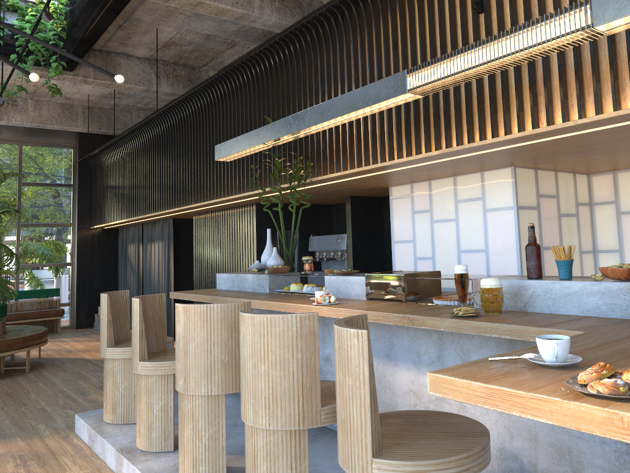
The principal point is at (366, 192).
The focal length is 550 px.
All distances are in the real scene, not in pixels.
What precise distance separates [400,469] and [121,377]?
3.16 m

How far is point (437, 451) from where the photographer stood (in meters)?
1.79

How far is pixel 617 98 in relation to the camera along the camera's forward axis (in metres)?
2.95

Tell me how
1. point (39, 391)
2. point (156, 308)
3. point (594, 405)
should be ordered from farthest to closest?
point (39, 391)
point (156, 308)
point (594, 405)

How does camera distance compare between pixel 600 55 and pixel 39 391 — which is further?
pixel 39 391

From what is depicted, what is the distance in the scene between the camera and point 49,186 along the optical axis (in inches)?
440

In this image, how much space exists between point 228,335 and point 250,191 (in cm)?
326

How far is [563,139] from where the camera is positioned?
3.51 meters

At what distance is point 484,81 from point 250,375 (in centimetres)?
241

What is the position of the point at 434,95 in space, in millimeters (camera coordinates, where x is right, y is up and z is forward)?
(490, 709, 3970)

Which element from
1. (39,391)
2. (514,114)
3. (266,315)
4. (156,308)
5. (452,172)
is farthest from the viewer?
(39,391)

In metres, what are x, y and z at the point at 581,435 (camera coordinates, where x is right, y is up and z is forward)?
(0.94, -1.06, 2.39)

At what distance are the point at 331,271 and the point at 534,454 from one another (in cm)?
184

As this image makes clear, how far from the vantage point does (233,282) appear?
5.02 metres

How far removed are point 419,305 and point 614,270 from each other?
111cm

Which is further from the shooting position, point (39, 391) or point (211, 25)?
point (211, 25)

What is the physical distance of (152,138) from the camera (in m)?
8.66

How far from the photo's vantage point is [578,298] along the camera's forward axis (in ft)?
7.96

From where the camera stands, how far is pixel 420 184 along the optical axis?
5493mm

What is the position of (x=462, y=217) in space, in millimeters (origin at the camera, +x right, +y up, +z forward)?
(883, -231, 5059)

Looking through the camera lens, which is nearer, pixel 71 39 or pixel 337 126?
pixel 337 126

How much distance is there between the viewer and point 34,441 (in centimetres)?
424

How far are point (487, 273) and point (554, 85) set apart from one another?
2.04 m
